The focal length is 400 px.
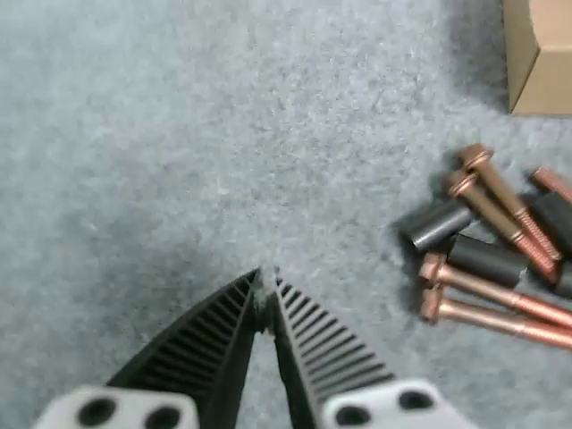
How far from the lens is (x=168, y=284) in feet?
0.774

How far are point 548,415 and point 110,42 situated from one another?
1.323 feet

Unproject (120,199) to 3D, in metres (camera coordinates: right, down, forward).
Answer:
(-0.112, -0.009, 0.271)

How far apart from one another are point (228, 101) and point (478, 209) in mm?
185

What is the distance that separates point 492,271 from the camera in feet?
0.643

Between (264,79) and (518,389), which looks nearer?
(518,389)

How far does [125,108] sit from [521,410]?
0.314 m

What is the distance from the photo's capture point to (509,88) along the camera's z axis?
0.253 metres

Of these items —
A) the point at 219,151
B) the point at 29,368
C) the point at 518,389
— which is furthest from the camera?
the point at 219,151

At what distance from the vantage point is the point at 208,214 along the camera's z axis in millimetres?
254

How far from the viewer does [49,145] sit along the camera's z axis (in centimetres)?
30.7

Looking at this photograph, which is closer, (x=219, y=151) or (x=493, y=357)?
(x=493, y=357)

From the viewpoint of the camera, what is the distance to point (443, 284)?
20.2 cm

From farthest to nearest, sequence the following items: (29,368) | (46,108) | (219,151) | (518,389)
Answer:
1. (46,108)
2. (219,151)
3. (29,368)
4. (518,389)

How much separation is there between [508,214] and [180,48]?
0.901 feet

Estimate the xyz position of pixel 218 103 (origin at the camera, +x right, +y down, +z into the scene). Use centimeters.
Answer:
(-5.1, -8.1, 29.8)

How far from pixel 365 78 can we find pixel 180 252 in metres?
0.173

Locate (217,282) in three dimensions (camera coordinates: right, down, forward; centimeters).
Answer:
(-4.0, 4.0, 23.1)

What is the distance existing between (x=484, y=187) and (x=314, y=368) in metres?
0.180

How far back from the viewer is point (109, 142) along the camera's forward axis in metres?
0.298

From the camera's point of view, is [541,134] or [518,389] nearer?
[518,389]

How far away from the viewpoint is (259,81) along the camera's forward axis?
301 millimetres

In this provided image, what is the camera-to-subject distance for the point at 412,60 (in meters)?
0.284
